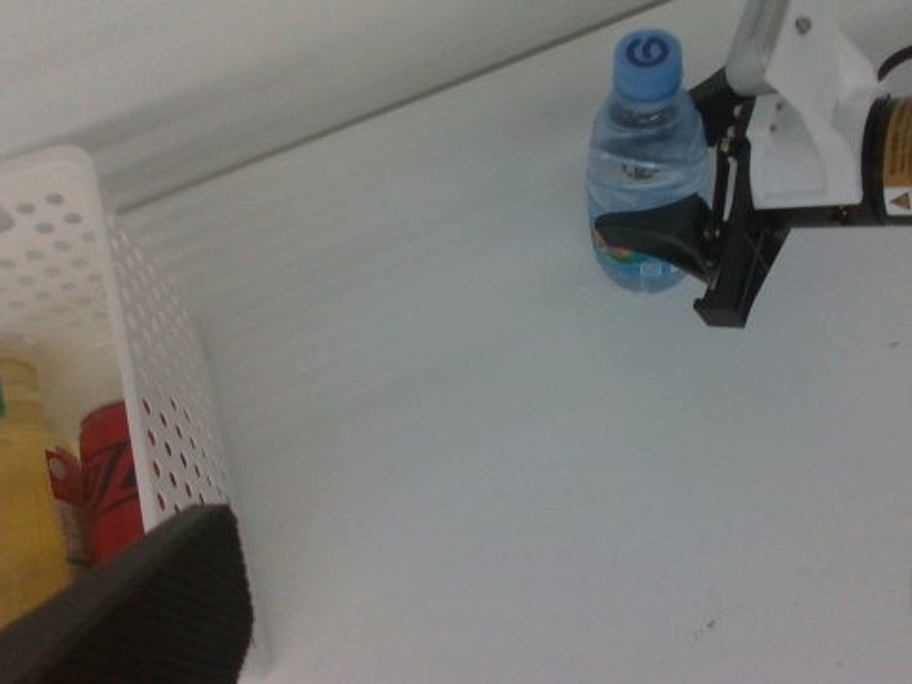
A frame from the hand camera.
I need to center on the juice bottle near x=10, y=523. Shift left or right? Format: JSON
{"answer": "left"}

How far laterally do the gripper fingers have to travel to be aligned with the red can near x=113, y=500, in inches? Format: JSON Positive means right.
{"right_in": -8}

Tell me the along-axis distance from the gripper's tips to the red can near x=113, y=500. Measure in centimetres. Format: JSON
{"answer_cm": 27}

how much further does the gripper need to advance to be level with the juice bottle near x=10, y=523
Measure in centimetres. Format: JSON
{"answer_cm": 26}

